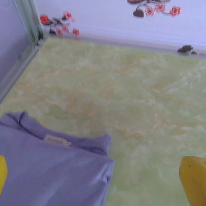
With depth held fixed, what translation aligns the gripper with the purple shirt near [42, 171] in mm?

68 to the left; 126 down

